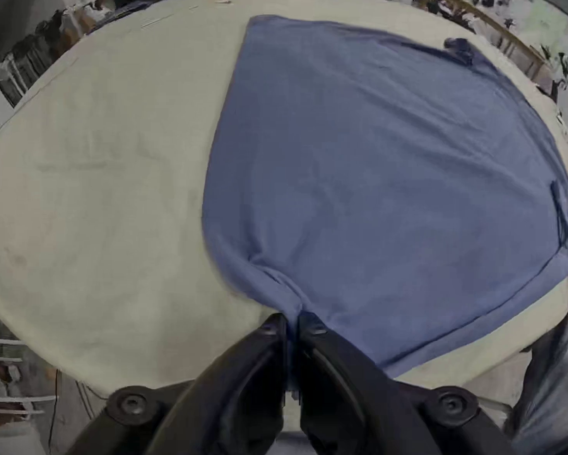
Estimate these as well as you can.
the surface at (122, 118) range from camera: 17.6 cm
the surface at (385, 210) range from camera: 16.2 cm
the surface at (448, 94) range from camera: 21.9 cm
